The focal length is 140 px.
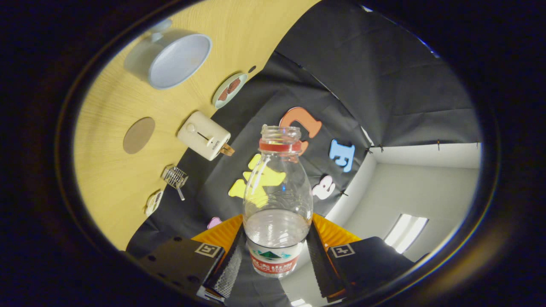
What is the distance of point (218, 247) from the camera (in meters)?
0.063

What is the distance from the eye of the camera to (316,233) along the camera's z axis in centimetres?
9.3

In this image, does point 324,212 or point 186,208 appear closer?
point 186,208

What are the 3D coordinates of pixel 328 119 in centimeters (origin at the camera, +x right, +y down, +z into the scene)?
(41.5, -36.0, 102.4)

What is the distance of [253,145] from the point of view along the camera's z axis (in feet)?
2.647

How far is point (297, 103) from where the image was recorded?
0.877m

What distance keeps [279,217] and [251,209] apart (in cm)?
2.3

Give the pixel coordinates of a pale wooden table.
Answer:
[106, 171]

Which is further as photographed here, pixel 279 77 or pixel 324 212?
pixel 324 212

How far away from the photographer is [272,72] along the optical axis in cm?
75.3

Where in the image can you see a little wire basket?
(175,177)

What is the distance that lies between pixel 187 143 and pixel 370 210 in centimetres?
222.4

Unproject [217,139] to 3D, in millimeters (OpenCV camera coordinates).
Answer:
(-175, -64, 384)

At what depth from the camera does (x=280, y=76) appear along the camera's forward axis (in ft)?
2.558

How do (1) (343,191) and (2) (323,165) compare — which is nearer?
(2) (323,165)

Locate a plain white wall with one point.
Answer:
[400,188]

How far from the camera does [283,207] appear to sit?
94 mm

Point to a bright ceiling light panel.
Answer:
(405, 237)

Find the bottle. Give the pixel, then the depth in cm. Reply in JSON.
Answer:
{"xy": [277, 201], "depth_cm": 9.4}

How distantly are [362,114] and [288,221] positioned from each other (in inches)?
52.29

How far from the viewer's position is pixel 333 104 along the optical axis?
1014 mm

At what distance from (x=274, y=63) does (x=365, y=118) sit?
0.967 metres

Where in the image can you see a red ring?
[280, 146]
